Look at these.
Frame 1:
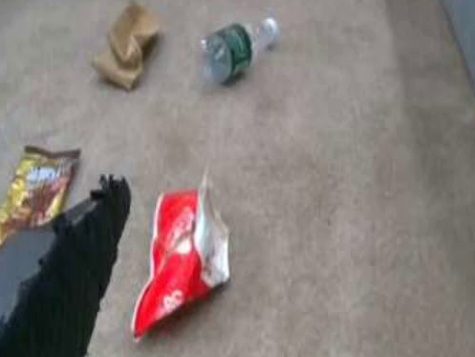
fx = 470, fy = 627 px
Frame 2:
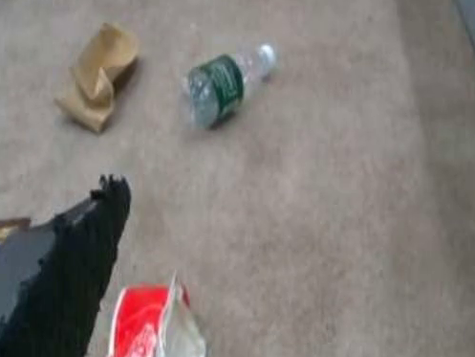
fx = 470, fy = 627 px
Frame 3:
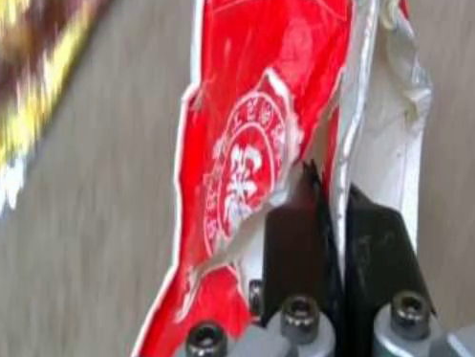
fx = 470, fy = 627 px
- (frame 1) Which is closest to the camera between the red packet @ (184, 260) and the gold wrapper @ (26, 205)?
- the red packet
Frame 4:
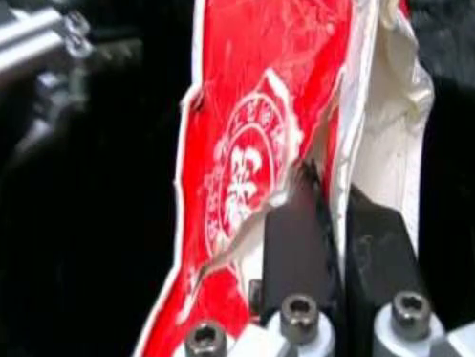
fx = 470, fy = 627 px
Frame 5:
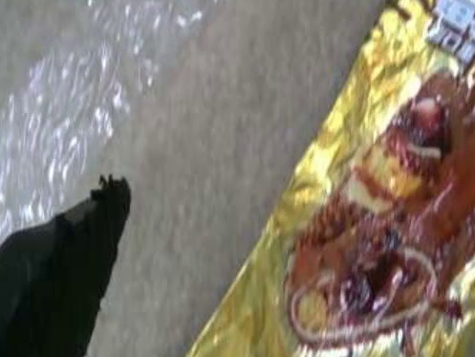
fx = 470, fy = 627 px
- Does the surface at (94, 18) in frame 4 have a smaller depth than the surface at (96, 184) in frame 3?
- yep
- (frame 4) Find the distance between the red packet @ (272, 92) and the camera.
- 14.4 centimetres
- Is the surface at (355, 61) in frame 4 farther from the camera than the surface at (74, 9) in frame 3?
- nope
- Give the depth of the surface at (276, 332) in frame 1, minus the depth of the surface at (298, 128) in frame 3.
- 32.6 centimetres
